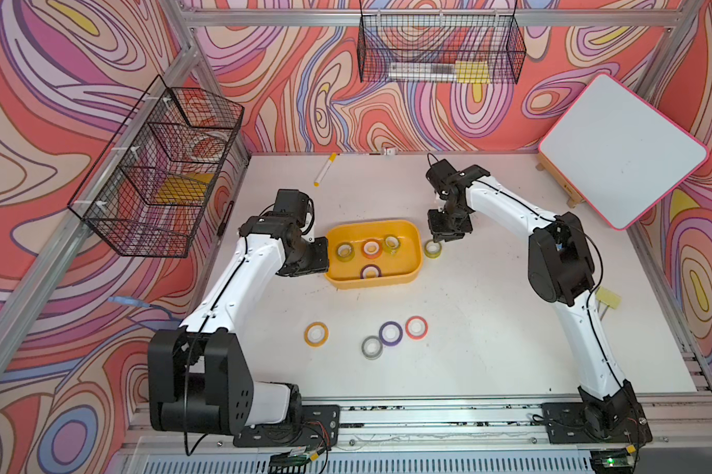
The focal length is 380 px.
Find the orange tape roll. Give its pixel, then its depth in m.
(316, 334), 0.868 m
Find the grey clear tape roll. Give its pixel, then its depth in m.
(371, 347), 0.845 m
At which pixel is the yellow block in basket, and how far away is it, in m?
(178, 189), 0.730 m
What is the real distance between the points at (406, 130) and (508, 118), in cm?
31.6
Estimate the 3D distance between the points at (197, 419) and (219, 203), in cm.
80.1
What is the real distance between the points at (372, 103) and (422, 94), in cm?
14.9
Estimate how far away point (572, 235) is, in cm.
60.9
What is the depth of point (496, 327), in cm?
87.4
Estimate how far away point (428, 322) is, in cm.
88.4
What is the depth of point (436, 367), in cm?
82.7
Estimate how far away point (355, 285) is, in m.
0.94
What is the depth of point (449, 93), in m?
1.10
